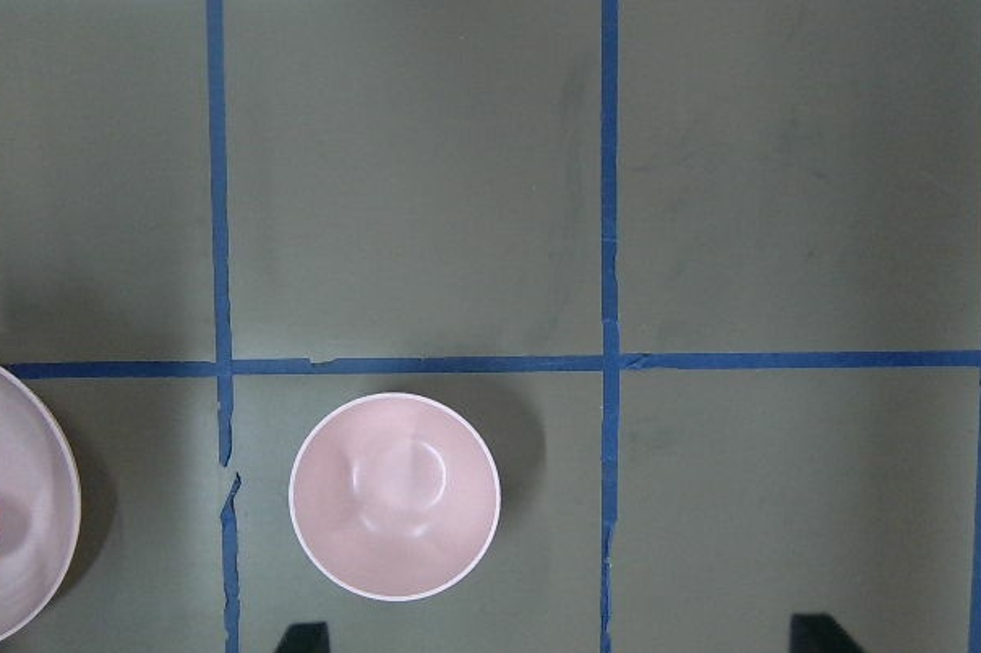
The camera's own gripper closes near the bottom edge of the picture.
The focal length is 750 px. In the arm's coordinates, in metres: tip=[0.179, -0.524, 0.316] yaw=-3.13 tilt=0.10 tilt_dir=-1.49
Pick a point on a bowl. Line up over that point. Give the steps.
Bowl: at (394, 496)
Spot straight below the gripper: (527, 453)
Error right in the image ≈ -0.084 m
Error up in the image ≈ -0.025 m
Image right, in the arm's axes = (cos(yaw), sin(yaw)) = (cos(-3.13), sin(-3.13)) = (-1.000, -0.012)
Image up, in the arm's axes = (-sin(yaw), cos(yaw)) = (0.012, -1.000)
Move = error right × image right + error up × image up = -0.084 × (-1.000, -0.012) + (-0.025) × (0.012, -1.000) = (0.084, 0.026) m
New position = tip + move = (0.179, -0.524) + (0.084, 0.026) = (0.263, -0.498) m
Length of the move = √(0.084² + 0.026²) = 0.088 m
Lined up to begin with (within 0.02 m)? 0.088 ≥ 0.02, so no
